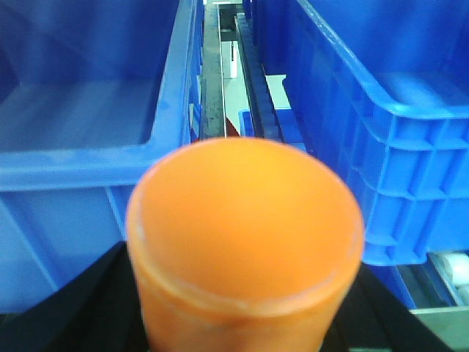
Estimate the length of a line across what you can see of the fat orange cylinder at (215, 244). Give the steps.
Actual span ~ 4.6 cm
Edge pixels: (127, 244), (363, 244)
Span in pixels = 363 - 127 = 236 px
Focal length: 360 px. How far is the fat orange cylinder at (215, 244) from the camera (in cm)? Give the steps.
Distance = focal length * actual span / span in pixels = 360 * 4.6 / 236 = 7.0 cm
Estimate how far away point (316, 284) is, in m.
0.06
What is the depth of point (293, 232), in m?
0.07
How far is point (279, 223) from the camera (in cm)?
7.3
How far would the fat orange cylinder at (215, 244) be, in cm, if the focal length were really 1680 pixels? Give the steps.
Distance = focal length * actual span / span in pixels = 1680 * 4.6 / 236 = 32.7 cm
